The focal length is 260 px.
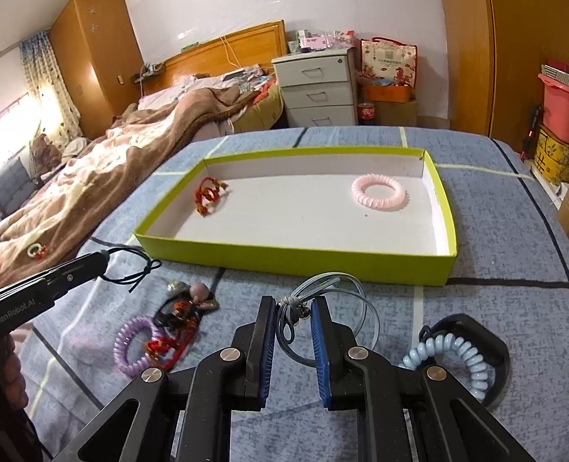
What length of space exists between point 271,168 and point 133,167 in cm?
57.0

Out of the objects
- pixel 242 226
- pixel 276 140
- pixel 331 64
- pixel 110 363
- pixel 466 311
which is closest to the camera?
pixel 466 311

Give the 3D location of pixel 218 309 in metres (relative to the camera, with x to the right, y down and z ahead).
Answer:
(-0.049, 0.058, 0.180)

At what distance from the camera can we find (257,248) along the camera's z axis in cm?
17.5

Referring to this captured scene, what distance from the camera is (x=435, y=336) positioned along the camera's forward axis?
118 millimetres

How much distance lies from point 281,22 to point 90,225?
1.611 meters

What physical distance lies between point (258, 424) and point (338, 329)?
84mm

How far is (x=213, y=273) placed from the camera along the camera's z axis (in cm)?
21.1

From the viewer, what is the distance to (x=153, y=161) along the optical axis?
0.693m

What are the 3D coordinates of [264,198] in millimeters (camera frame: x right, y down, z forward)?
(-22, -35, 274)

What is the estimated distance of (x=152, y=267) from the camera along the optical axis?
23.1cm

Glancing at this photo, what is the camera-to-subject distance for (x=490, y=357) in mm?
101

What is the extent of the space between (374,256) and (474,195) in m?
0.162

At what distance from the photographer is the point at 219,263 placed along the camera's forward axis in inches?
8.06

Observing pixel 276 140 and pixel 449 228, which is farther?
pixel 276 140

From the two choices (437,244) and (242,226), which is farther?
(242,226)

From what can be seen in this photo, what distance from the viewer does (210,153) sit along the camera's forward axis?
41.9 centimetres

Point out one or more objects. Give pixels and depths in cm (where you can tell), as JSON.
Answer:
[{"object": "pale blue coil tie", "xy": [460, 361]}, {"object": "pink coil hair tie", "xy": [380, 192]}, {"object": "purple coil tie", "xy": [134, 348]}, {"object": "red knotted bracelet", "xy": [209, 196]}, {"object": "grey cord necklace", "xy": [335, 294]}, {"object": "blue quilt", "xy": [501, 261], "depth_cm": 14.9}]
